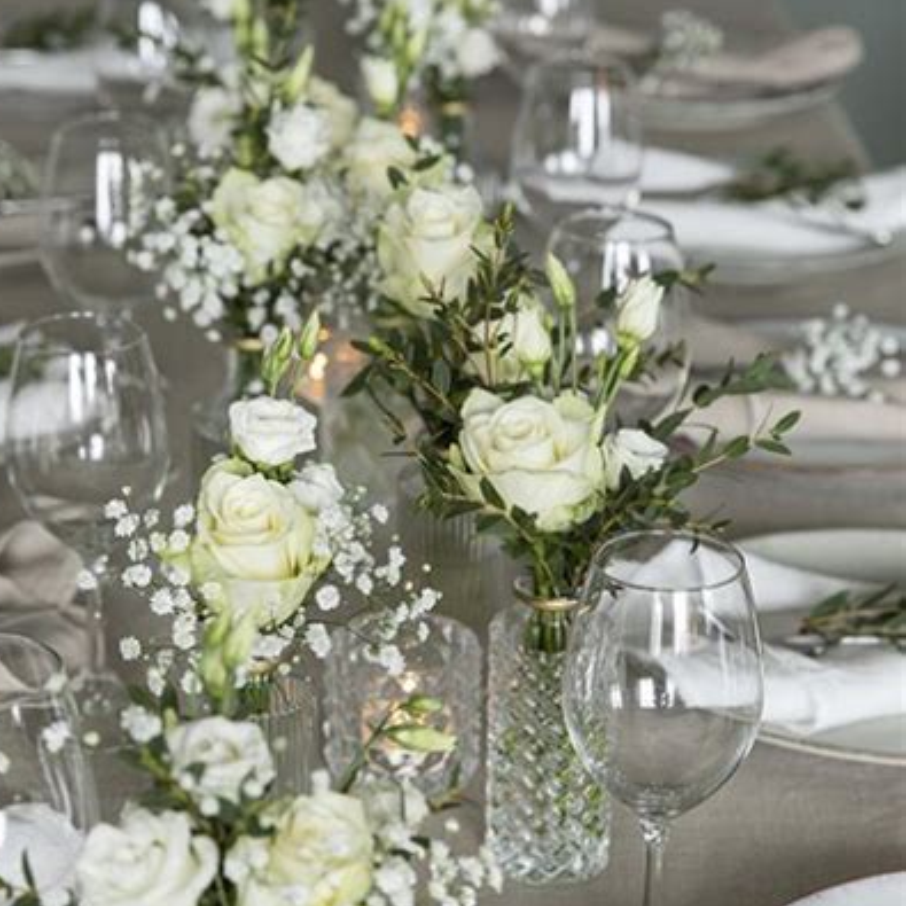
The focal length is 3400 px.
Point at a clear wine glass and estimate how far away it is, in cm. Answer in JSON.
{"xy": [83, 432], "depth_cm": 168.9}
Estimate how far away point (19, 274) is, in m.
2.235
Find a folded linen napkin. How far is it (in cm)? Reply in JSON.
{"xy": [746, 67], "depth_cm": 258.8}
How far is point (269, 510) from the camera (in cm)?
139.3
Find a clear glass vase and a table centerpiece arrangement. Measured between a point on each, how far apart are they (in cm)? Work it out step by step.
Clear glass vase: at (537, 753), depth ≈ 155.3 cm
Table centerpiece arrangement: at (535, 473), depth ≈ 146.0 cm
Gap in the image plane ≈ 12.8 cm
Depth gap = 155.3 - 146.0 = 9.3 cm
Straight-line distance = √(gap in the image plane² + depth gap²) = √(12.8² + 9.3²) = 15.8 cm
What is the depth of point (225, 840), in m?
1.239
